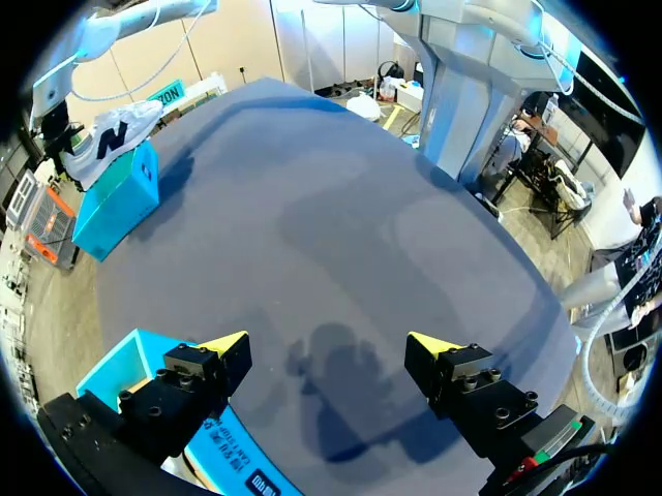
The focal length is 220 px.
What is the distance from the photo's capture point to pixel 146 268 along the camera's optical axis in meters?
0.38

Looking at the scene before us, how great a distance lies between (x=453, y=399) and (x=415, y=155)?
0.55 m

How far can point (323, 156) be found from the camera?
489 mm

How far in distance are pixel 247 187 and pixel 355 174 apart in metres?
0.24

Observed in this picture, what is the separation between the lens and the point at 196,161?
0.53 meters

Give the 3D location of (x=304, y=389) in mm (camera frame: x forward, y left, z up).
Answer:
(276, 36, -200)

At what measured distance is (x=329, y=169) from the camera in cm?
46.5

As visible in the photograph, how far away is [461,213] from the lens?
15.68 inches

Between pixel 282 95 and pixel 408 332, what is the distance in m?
0.90

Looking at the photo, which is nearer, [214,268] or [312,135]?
[214,268]

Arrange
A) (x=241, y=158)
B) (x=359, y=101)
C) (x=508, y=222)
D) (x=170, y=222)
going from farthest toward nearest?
(x=359, y=101) > (x=508, y=222) > (x=241, y=158) > (x=170, y=222)

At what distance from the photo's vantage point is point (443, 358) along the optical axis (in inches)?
2.76

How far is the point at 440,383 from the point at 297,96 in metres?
0.91

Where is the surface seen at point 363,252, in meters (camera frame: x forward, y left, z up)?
(0.371, -0.059, 0.001)

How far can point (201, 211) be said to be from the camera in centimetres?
43.8

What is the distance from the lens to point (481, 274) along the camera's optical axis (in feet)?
1.11

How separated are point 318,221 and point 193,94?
1.79 metres

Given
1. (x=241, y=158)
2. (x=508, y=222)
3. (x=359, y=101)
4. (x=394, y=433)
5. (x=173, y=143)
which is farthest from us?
(x=359, y=101)

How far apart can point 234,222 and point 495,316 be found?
1.772ft

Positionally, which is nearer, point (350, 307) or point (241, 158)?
point (350, 307)

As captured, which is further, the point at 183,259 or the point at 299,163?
the point at 299,163

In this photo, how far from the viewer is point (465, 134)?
1.936ft

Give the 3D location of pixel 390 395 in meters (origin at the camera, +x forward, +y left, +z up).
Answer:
(0.265, -0.090, -0.210)
